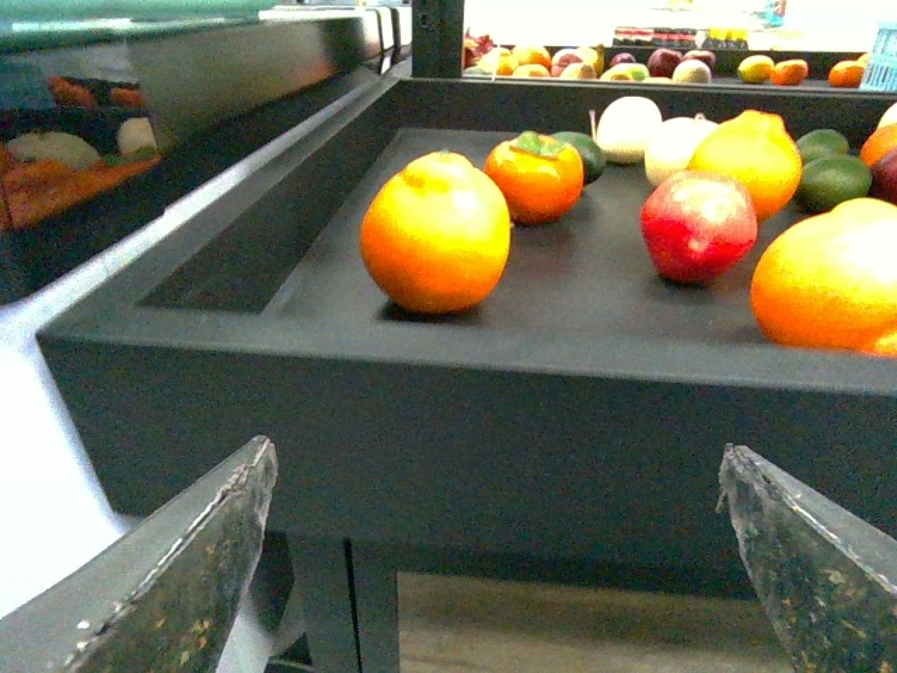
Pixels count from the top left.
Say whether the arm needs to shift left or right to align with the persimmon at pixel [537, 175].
right

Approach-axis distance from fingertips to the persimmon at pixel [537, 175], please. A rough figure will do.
38 centimeters

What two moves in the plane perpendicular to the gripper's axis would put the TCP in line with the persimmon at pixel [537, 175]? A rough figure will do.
right 6 centimeters and down 4 centimeters

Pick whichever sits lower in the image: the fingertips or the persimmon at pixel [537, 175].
the fingertips

